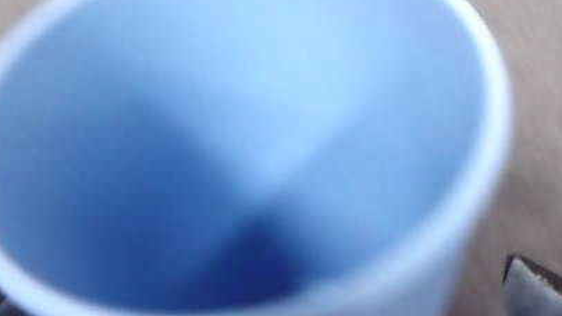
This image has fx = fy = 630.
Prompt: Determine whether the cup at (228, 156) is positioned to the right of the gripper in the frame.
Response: Nope

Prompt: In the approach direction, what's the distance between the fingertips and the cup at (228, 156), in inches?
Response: 0.7 inches in the pointing direction.

